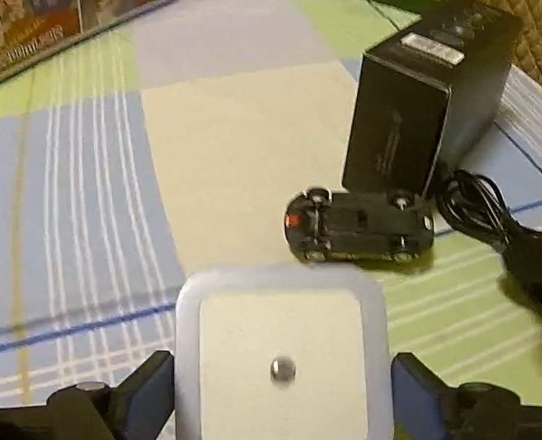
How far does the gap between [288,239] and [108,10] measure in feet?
0.885

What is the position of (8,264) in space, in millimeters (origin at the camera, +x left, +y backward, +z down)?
(123, -229, 20)

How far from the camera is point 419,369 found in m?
0.126

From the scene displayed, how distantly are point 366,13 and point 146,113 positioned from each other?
0.240 metres

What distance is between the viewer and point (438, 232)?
259mm

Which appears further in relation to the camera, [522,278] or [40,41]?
[40,41]

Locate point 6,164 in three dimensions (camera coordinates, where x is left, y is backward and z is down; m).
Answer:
(0.152, -0.280, -0.032)

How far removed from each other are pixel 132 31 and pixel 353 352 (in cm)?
34.9

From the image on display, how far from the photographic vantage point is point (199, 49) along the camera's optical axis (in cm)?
38.1

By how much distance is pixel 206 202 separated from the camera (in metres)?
0.266

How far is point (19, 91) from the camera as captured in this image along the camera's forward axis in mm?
333

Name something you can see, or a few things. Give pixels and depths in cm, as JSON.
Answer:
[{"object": "white square night light", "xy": [280, 377], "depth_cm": 13.3}]

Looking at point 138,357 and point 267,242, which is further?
point 267,242

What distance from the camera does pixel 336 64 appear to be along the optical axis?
1.229ft

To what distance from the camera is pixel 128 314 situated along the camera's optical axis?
0.215m

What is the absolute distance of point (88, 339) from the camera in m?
0.205

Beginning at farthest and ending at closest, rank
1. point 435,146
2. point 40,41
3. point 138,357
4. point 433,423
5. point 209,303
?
point 40,41, point 435,146, point 138,357, point 209,303, point 433,423

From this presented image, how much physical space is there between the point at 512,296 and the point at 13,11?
13.90 inches
